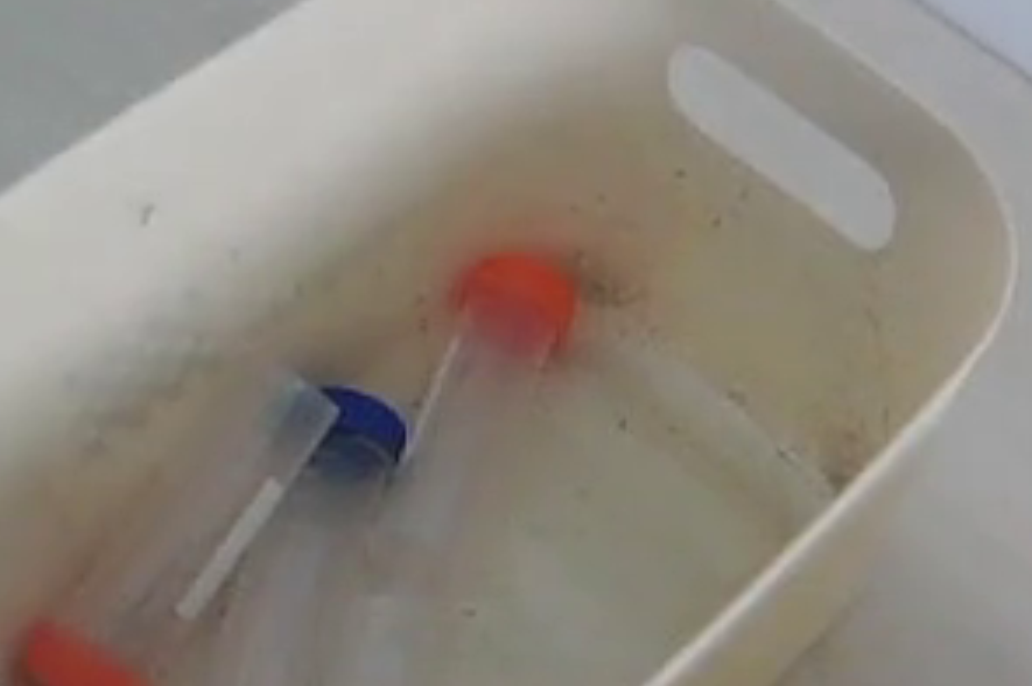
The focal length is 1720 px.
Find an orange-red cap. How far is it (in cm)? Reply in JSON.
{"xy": [519, 292], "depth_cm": 52.2}
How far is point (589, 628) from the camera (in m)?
0.488
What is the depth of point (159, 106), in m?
0.383
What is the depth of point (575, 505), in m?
0.507
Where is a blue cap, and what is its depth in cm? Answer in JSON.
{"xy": [355, 425], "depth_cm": 48.1}
